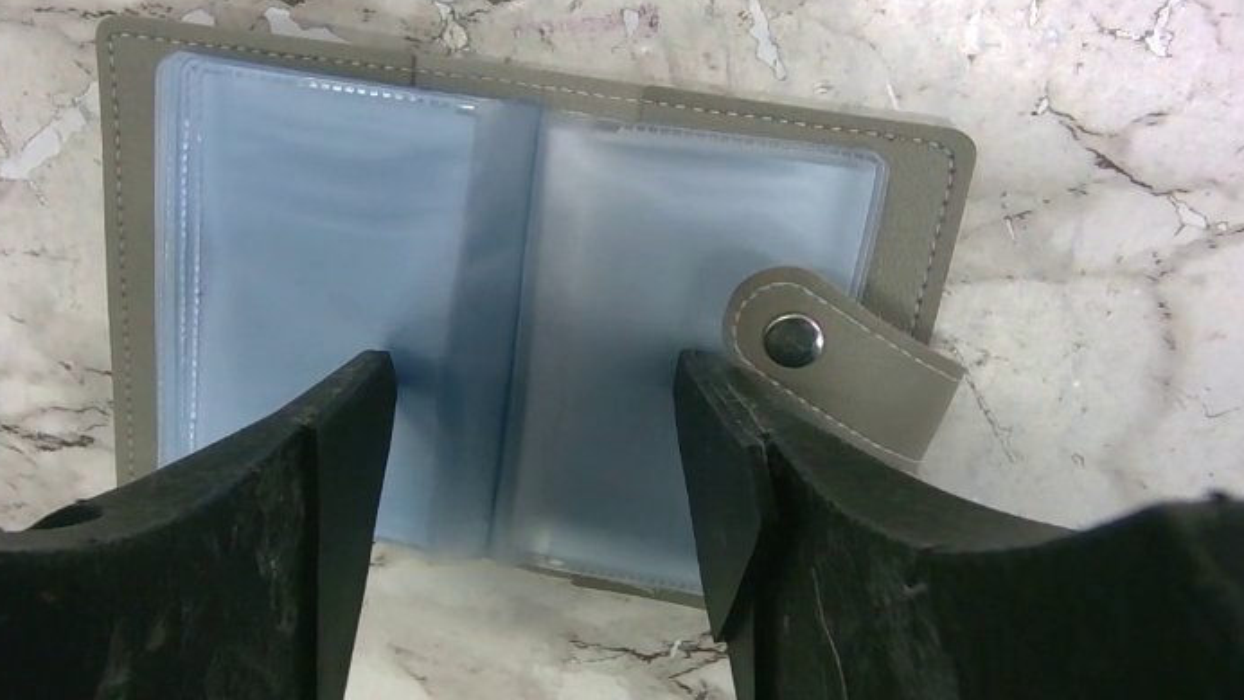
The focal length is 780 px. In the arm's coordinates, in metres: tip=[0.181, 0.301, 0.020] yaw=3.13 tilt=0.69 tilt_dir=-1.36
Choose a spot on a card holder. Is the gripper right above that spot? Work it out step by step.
Card holder: at (502, 222)
Going straight down, the gripper lands at: (550, 351)
Offset right in the picture ≈ -0.009 m
Offset up in the picture ≈ 0.027 m
Picture right, in the arm's axes = (cos(yaw), sin(yaw)) = (cos(3.13), sin(3.13)) = (-1.000, 0.012)
Picture up, in the arm's axes = (-sin(yaw), cos(yaw)) = (-0.012, -1.000)
Move = offset right × picture right + offset up × picture up = -0.009 × (-1.000, 0.012) + 0.027 × (-0.012, -1.000) = (0.009, -0.027) m
Target = tip + move = (0.181, 0.301) + (0.009, -0.027) = (0.190, 0.274) m
Length of the move = √(0.009² + (-0.027)²) = 0.028 m
Lined up (within 0.02 m)? 0.028 ≥ 0.02, so no
